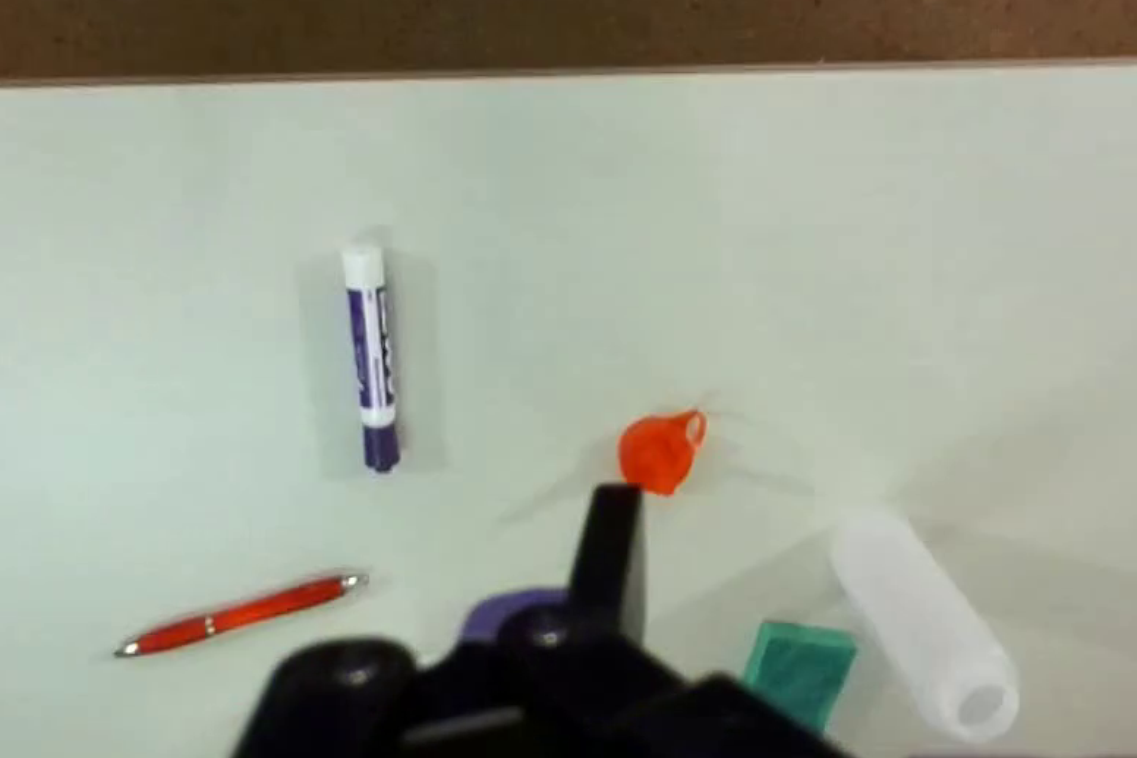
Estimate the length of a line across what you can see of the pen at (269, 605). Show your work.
Physical span ≈ 14.1 cm
Endpoints: (114, 653), (366, 576)
Span in the image = √((366 - 114)² + (653 - 576)²) = 264 px
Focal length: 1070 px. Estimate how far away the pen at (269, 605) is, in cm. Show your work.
Depth = focal length · physical span / span in the image = 1070 · 14.1 / 264 = 57.1 cm
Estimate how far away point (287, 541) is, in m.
0.588
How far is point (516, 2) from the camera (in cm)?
125.7
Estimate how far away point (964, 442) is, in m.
0.652
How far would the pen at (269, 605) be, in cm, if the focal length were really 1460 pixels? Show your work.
Depth = focal length · physical span / span in the image = 1460 · 14.1 / 264 = 78.0 cm
